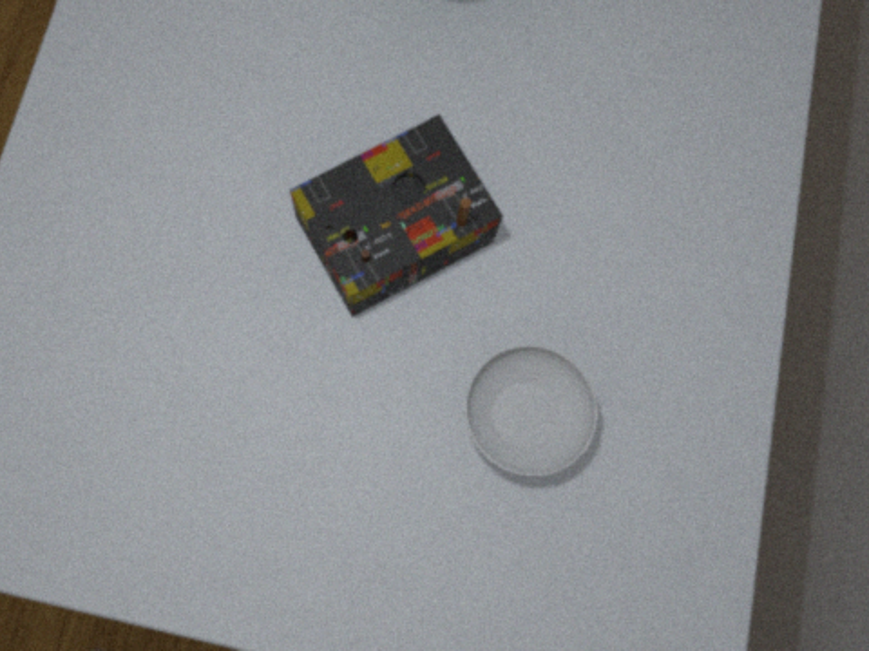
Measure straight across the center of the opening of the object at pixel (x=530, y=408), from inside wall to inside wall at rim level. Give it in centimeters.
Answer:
around 10.1 centimetres
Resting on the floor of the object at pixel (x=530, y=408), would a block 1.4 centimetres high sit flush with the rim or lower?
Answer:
yes
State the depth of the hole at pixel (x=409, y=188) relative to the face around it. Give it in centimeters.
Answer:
around 0.8 centimetres
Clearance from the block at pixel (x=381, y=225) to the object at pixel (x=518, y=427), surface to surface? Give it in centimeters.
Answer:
around 9.0 centimetres
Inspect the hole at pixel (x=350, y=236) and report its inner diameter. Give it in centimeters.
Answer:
around 1.2 centimetres
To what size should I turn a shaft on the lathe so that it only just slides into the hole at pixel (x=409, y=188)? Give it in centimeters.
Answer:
around 2.8 centimetres
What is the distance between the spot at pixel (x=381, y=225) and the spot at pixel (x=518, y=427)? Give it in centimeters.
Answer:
around 20.0 centimetres
